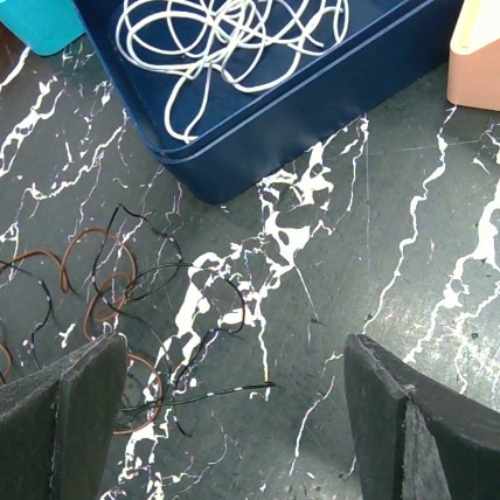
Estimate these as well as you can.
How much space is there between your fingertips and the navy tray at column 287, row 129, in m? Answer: 0.157
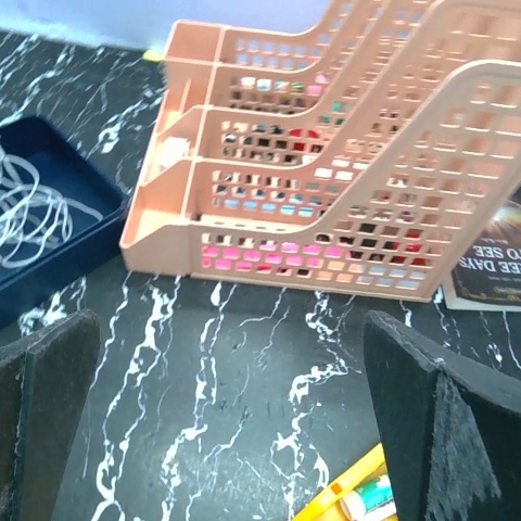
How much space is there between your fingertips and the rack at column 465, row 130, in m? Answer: 0.244
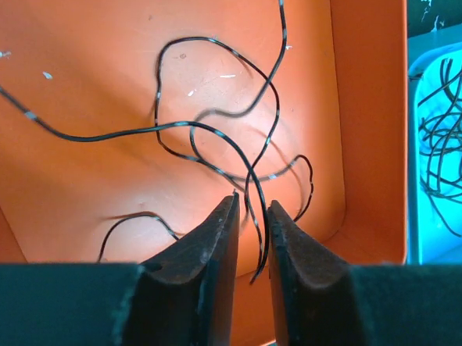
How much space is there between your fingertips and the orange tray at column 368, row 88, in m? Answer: 0.085
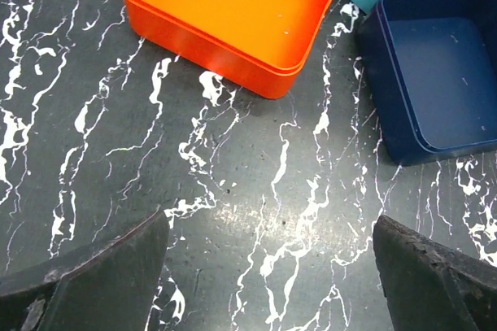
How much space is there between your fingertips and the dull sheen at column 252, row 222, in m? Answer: 0.200
